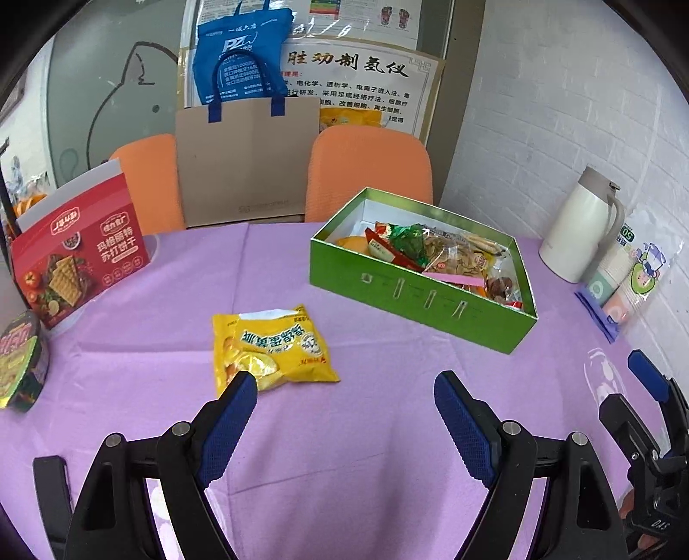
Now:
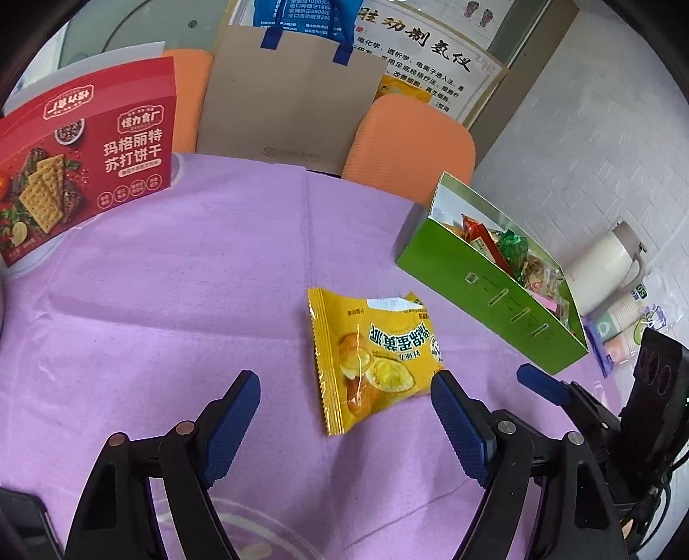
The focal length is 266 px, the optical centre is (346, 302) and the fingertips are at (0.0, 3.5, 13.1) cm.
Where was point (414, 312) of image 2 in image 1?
[289, 317]
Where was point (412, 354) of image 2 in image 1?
[282, 348]
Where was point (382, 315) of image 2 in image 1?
[256, 323]
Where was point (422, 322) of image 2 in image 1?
[298, 323]
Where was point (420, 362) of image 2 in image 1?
[288, 353]
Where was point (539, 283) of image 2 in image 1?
[445, 263]
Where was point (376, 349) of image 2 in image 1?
[246, 346]
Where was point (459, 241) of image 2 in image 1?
[339, 250]
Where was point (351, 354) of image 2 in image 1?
[227, 351]
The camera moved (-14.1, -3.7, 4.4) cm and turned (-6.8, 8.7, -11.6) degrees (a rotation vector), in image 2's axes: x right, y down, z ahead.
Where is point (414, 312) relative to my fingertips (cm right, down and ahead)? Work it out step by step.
Match in image 1: (289, 317)
Lens distortion: small
Corrected for the turn = (289, 317) rotated by (6.8, -8.7, 11.6) degrees = (246, 269)
Disparity in x = 246 - 414 = -168 px
Pixels from centre = 246 - 346 = -100 px
Depth = (focal length × move right - pixels from centre × move ahead) / disparity = (266 × (-14.1) - (-100) × 4.4) / (-168) = (-3750.6 - (-440)) / (-168) = -3310.6 / (-168) = 19.7 cm
Right of the camera ≈ 5.2 cm
Down from the camera ≈ 0.7 cm
Offset = (right, down, depth) - fingertips = (5.2, 0.7, 19.7) - (0.0, 3.5, 13.1) = (5.2, -2.8, 6.6) cm
Would the fingertips close on that exact spot? no
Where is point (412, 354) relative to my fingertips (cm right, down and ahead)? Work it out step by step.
Match in image 1: (282, 348)
Lens distortion: small
Corrected for the turn = (282, 348) rotated by (6.8, -8.7, 11.6) degrees = (233, 299)
Disparity in x = 233 - 412 = -179 px
Pixels from centre = 233 - 346 = -113 px
Depth = (focal length × move right - pixels from centre × move ahead) / disparity = (266 × (-14.1) - (-113) × 4.4) / (-179) = (-3750.6 - (-497.2)) / (-179) = -3253.4 / (-179) = 18.2 cm
Right of the camera ≈ 4.7 cm
Down from the camera ≈ 3.7 cm
Offset = (right, down, depth) - fingertips = (4.7, 3.7, 18.2) - (0.0, 3.5, 13.1) = (4.7, 0.2, 5.1) cm
Would the fingertips close on that exact spot? no
